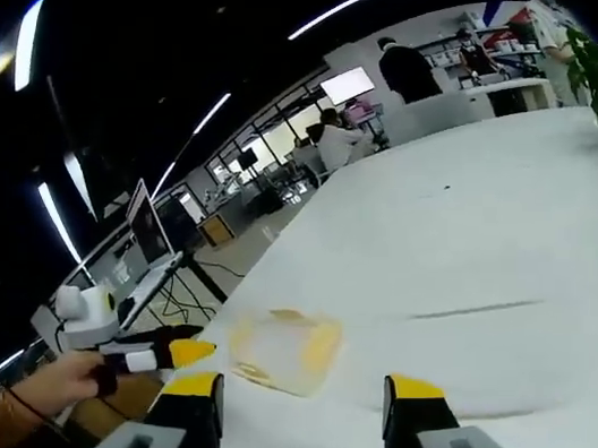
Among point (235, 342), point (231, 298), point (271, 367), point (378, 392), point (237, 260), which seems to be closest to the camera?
point (378, 392)

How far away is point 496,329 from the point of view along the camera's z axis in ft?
0.467

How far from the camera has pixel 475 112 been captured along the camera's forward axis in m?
0.723

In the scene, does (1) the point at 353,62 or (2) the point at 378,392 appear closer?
(2) the point at 378,392

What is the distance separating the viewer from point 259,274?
0.557 metres

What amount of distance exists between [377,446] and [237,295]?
0.459 metres

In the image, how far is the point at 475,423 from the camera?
0.288 feet

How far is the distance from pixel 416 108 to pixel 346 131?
50.12 inches

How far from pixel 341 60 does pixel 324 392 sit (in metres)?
5.096

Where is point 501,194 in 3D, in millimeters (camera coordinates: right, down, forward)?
(335, -67, 292)

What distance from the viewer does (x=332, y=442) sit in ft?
0.449

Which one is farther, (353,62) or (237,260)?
(353,62)

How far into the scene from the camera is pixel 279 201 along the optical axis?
479.6cm

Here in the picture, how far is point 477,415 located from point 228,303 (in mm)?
520

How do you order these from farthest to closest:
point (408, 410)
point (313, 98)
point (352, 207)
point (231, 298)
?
point (313, 98) → point (352, 207) → point (231, 298) → point (408, 410)

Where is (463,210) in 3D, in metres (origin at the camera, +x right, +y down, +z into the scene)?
(0.264, -0.031, 0.319)

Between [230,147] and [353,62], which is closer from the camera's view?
[353,62]

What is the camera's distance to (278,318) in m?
0.355

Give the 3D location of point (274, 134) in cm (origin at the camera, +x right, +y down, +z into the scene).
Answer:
(-55.5, -210.0, 523.4)

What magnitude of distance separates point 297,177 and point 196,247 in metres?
2.954

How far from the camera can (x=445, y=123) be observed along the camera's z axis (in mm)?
812

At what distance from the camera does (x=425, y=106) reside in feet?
2.722

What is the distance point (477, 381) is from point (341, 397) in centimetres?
12.8
